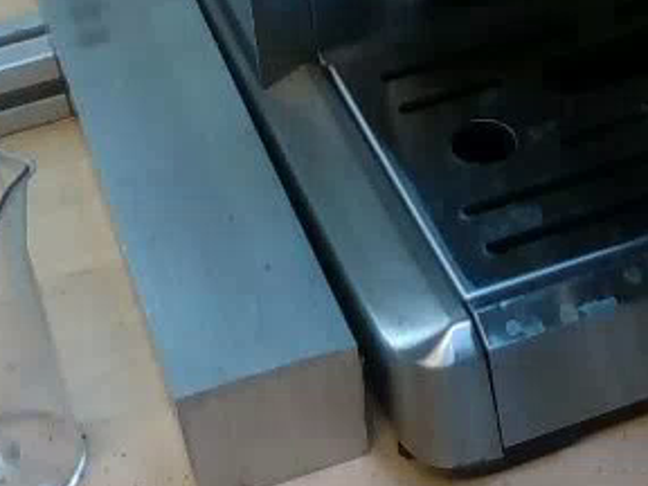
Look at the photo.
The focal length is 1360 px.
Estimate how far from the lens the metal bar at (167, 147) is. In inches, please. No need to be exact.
16 inches
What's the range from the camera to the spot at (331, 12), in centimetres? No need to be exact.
43 centimetres
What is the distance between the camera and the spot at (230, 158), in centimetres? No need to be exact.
41 centimetres
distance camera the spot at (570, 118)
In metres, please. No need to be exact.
0.40 metres
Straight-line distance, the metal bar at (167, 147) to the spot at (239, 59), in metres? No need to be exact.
0.05 metres
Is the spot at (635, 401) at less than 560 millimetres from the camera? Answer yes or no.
yes
